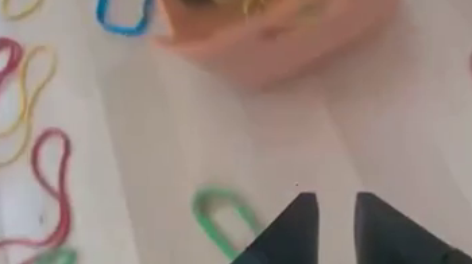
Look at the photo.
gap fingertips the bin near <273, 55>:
142 millimeters
